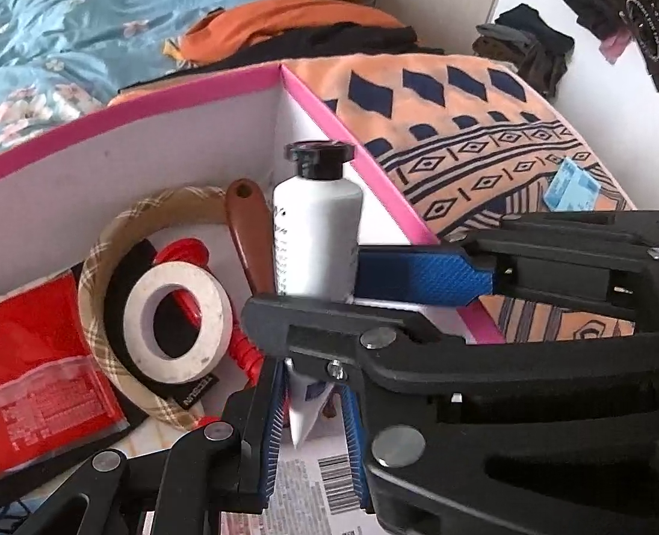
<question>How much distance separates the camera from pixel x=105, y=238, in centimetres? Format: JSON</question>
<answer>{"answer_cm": 17.7}</answer>
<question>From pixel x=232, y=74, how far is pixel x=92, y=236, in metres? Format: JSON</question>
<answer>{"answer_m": 0.126}</answer>
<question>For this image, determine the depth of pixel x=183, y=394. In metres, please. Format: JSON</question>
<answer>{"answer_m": 0.165}</answer>
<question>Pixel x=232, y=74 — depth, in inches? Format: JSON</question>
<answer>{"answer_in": 6.5}</answer>
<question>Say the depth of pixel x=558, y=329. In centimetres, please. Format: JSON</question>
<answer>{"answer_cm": 24.6}</answer>
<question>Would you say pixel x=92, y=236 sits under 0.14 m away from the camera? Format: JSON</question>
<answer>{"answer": false}</answer>
